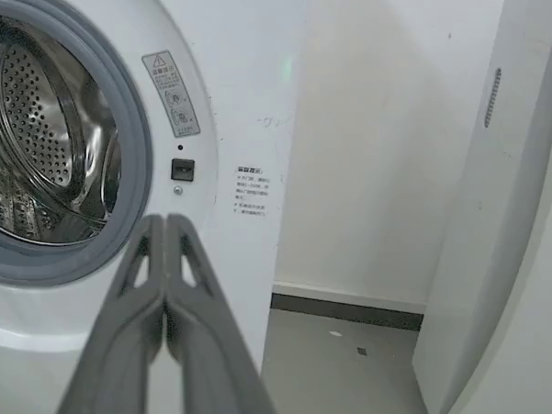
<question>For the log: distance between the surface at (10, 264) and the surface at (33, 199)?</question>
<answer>35.3 centimetres</answer>
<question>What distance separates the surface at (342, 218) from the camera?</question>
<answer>97.2 centimetres</answer>
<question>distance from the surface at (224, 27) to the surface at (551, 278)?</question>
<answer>49.2 centimetres</answer>
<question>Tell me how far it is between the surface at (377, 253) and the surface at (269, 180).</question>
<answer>63.1 centimetres</answer>
